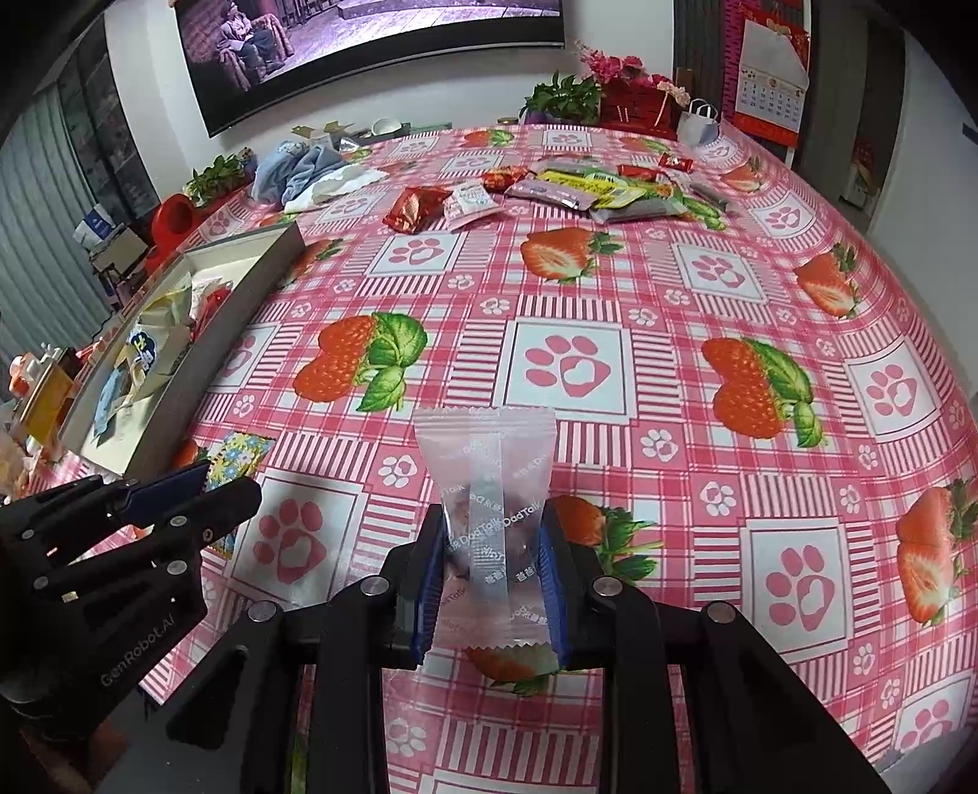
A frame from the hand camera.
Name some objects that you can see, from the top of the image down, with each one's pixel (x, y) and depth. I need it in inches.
- blue cloth: [320, 159]; 16.6 in
- red snack packet: [666, 160]; 15.2 in
- red snack packet: [628, 171]; 14.0 in
- blue cloth: [273, 174]; 15.1 in
- green potted plant: [226, 174]; 54.9 in
- red snack packet: [497, 180]; 13.0 in
- yellow snack packet: [615, 193]; 12.4 in
- red snack packet: [415, 206]; 11.9 in
- red snack packet: [213, 300]; 10.3 in

